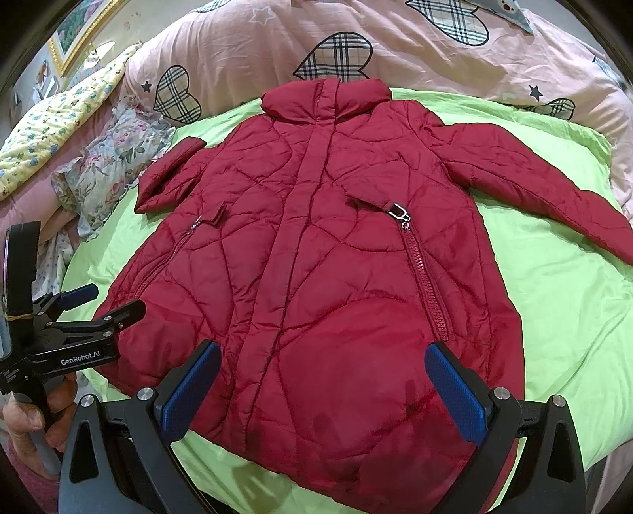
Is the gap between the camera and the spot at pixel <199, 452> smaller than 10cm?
no
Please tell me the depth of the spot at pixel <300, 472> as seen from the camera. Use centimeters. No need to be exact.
15cm
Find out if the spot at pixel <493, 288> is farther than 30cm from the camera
no
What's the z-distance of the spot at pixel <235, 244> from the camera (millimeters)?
283mm
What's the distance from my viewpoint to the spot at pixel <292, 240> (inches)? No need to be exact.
11in
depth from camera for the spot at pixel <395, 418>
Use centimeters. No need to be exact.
14cm
